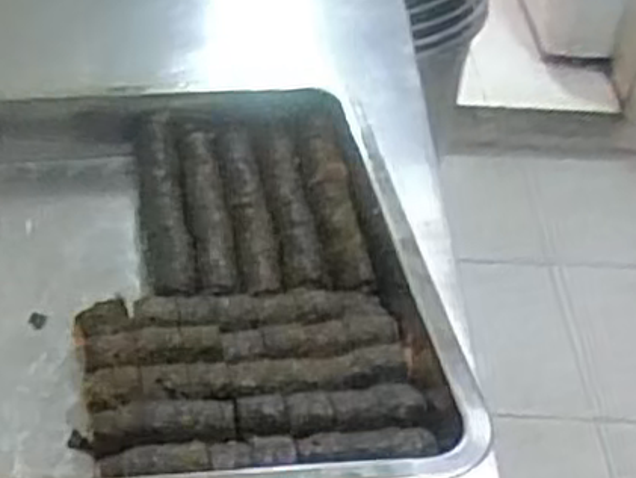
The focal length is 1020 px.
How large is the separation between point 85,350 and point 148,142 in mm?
207

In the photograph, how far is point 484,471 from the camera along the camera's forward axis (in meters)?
0.549

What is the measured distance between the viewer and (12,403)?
1.926 feet

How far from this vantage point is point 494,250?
218.7 centimetres

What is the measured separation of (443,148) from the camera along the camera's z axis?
2213 millimetres

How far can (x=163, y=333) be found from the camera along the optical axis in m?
0.606

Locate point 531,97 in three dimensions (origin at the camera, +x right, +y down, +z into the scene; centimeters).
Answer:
(44.8, -29.9, 230.3)

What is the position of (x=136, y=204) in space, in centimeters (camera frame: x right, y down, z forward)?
(-13.4, -2.5, 74.6)

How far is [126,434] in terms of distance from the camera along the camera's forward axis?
54.6 cm

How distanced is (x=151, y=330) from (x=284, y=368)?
83 millimetres

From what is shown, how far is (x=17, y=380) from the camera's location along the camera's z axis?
60.2 cm

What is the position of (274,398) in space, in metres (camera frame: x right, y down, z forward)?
(-0.025, 0.090, 0.571)

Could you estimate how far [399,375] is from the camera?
602 mm

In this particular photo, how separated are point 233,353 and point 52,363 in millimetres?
118

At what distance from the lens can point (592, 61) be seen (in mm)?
2389

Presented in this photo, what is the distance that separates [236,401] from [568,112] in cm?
190.4

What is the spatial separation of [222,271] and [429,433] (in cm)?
17.5
